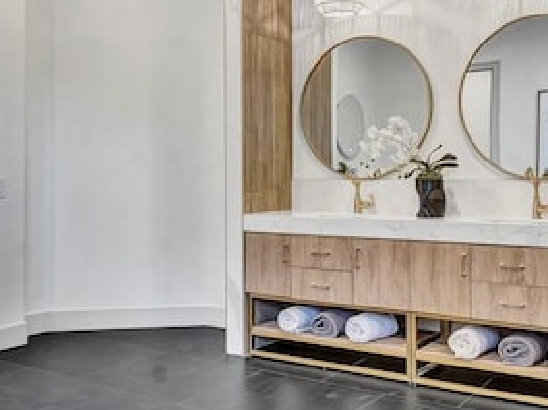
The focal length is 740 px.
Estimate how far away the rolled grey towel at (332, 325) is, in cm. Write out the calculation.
Opposite edges: (308, 329), (351, 314)
True span ≈ 25.2 cm
Apparent span = √((351 - 308)² + (329 - 314)²) = 46 px
Distance = focal length × true span / apparent span = 740 × 25.2 / 46 = 405.4 cm
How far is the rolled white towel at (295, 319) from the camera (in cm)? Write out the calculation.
Opposite edges: (278, 314), (319, 314)
True span ≈ 23.2 cm
Apparent span = 319 - 278 = 41 px
Distance = focal length × true span / apparent span = 740 × 23.2 / 41 = 418.7 cm
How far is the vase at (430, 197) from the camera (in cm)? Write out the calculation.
Opposite edges: (430, 176), (430, 217)
True span ≈ 22.5 cm
Apparent span = 217 - 176 = 41 px
Distance = focal length × true span / apparent span = 740 × 22.5 / 41 = 406.1 cm
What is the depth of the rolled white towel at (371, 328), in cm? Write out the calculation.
Opposite edges: (344, 327), (399, 327)
True span ≈ 29.5 cm
Apparent span = 399 - 344 = 55 px
Distance = focal length × true span / apparent span = 740 × 29.5 / 55 = 396.9 cm
